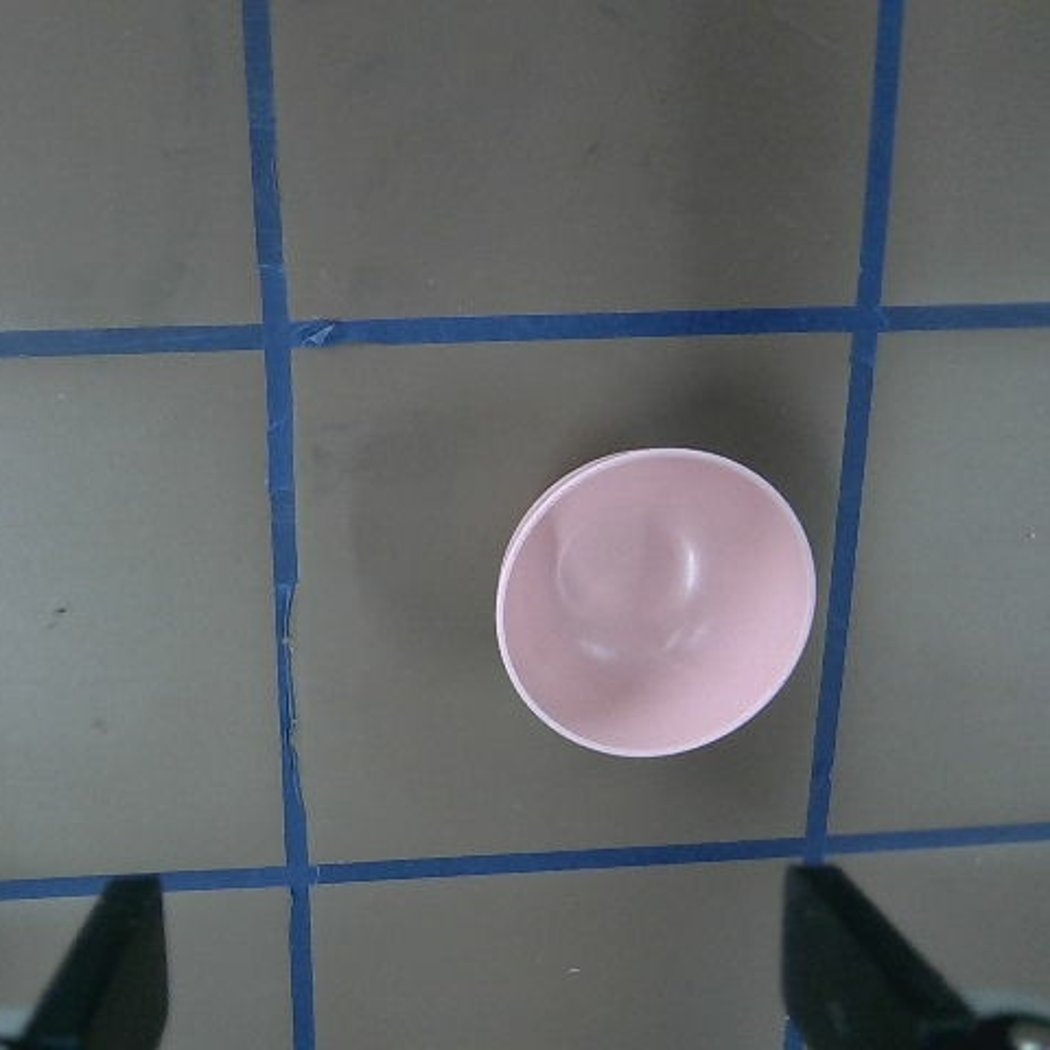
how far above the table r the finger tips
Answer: 26.1 centimetres.
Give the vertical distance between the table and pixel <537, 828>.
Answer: 0.0 centimetres.
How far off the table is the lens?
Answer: 40.0 centimetres.
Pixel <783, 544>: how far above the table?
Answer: 4.7 centimetres.
